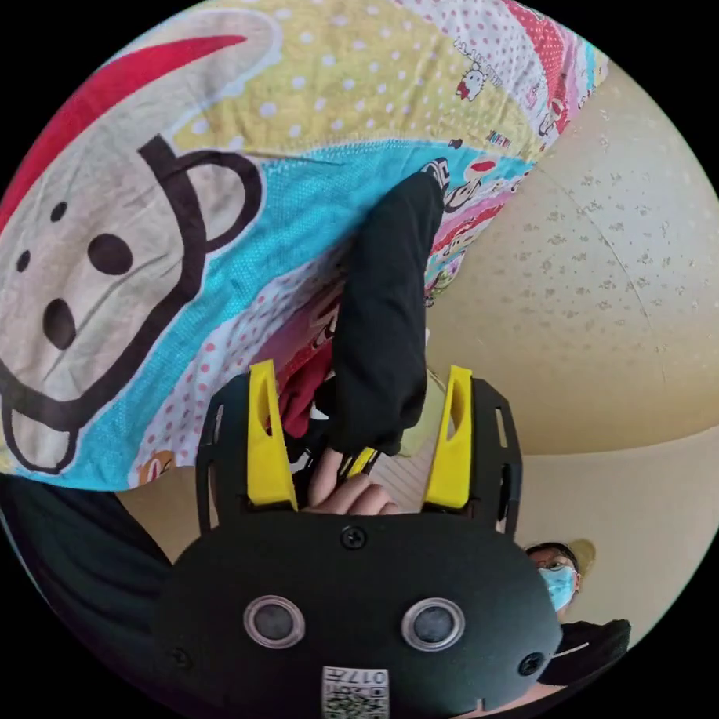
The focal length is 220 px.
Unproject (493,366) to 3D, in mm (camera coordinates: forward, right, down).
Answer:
(1918, 1300, 62)

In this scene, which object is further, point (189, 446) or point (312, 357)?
point (312, 357)

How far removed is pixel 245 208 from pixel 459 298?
1.83 meters

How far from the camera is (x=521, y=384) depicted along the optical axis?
1803 millimetres

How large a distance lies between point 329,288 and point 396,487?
2.92 meters

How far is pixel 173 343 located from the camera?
0.13 m

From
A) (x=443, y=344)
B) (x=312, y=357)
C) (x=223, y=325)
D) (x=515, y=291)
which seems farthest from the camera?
(x=443, y=344)

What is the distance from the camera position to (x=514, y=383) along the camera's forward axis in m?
1.86

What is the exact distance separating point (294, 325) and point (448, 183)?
347 mm

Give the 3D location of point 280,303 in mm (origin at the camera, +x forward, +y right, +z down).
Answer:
(238, -90, -64)

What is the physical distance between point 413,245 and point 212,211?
0.18m

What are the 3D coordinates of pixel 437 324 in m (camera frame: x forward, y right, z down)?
(2.027, 0.749, -0.339)

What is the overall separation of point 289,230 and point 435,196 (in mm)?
195

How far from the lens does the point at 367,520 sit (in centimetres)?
4.9

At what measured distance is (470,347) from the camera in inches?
76.98

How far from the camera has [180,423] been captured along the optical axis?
0.610 ft

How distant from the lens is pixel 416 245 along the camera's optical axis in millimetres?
211

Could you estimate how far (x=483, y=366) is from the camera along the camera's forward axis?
201.0 cm

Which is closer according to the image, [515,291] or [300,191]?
[300,191]

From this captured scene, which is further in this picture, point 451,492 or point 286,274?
point 286,274

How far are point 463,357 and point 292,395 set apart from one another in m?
2.02

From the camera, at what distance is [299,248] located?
0.605 feet

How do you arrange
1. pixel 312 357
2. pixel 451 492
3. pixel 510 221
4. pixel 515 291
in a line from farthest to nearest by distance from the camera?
pixel 515 291
pixel 510 221
pixel 312 357
pixel 451 492
